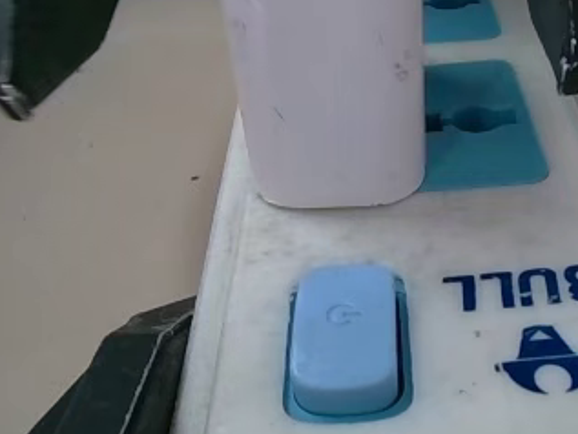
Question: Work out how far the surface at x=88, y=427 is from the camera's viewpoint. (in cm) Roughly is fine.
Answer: 7 centimetres.

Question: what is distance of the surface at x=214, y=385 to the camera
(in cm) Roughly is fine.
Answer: 7 centimetres.

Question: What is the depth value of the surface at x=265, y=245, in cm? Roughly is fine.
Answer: 9 centimetres.

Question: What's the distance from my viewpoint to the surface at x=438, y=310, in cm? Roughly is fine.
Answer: 8 centimetres.

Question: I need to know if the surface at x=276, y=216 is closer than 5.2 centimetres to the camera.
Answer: Nope.

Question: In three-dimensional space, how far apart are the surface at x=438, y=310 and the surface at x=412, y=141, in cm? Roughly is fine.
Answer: 2 centimetres.

